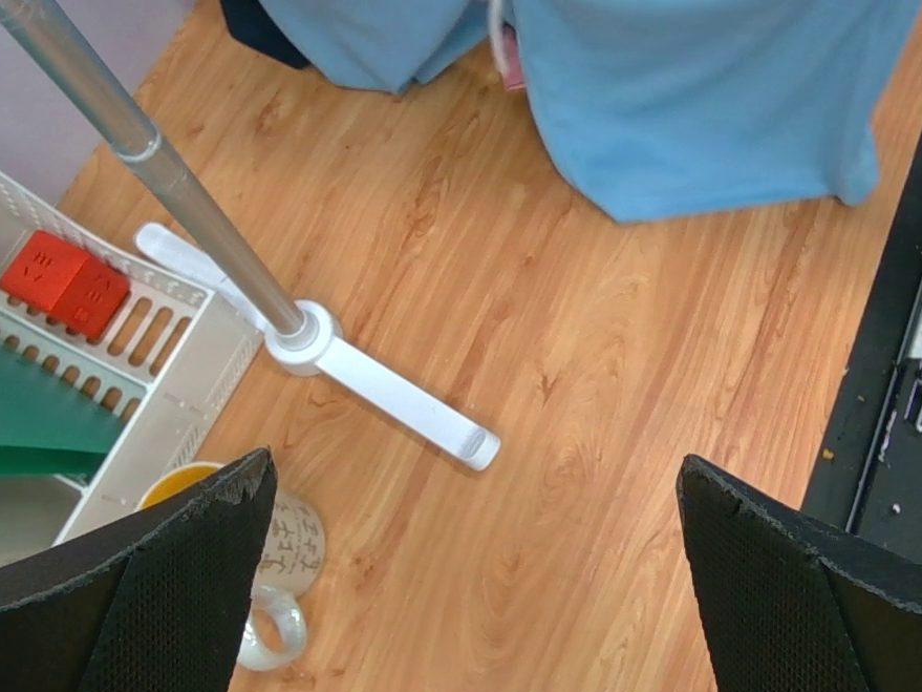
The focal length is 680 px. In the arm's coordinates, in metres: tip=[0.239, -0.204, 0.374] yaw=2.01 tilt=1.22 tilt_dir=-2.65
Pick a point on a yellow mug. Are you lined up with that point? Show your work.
Yellow mug: pixel (286, 543)
Where the gripper would land, going straight down: (546, 580)
Error right in the picture ≈ -0.160 m
Error up in the picture ≈ 0.017 m
Picture right, in the arm's axes = (cos(yaw), sin(yaw)) = (cos(2.01), sin(2.01)) = (-0.425, 0.905)
Picture up, in the arm's axes = (-sin(yaw), cos(yaw)) = (-0.905, -0.425)
Move = error right × picture right + error up × picture up = -0.160 × (-0.425, 0.905) + 0.017 × (-0.905, -0.425) = (0.053, -0.152) m
Target = tip + move = (0.239, -0.204) + (0.053, -0.152) = (0.292, -0.356) m
Distance to move = √(0.053² + (-0.152)²) = 0.161 m
Lined up (within 0.02 m)? 0.161 ≥ 0.02, so no
